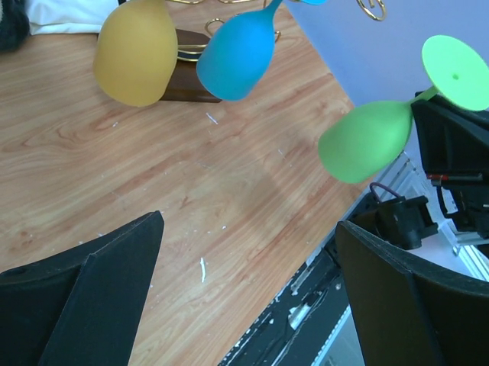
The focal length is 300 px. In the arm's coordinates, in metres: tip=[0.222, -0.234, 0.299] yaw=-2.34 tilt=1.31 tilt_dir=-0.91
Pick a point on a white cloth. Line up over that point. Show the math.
White cloth: pixel (50, 15)
Going straight down, the gripper lands at: (143, 274)
Offset right in the image ≈ -0.181 m
Offset up in the image ≈ 0.323 m
Image right, in the arm's axes = (cos(yaw), sin(yaw)) = (cos(-2.34), sin(-2.34)) = (-0.696, -0.718)
Image up, in the arm's axes = (-sin(yaw), cos(yaw)) = (0.718, -0.696)
Move = offset right × image right + offset up × image up = -0.181 × (-0.696, -0.718) + 0.323 × (0.718, -0.696) = (0.358, -0.095) m
Target = tip + move = (0.222, -0.234) + (0.358, -0.095) = (0.580, -0.329) m
Distance to move = √(0.358² + (-0.095)²) = 0.370 m
Lined up before the move (within 0.02 m)? 0.370 ≥ 0.02, so no
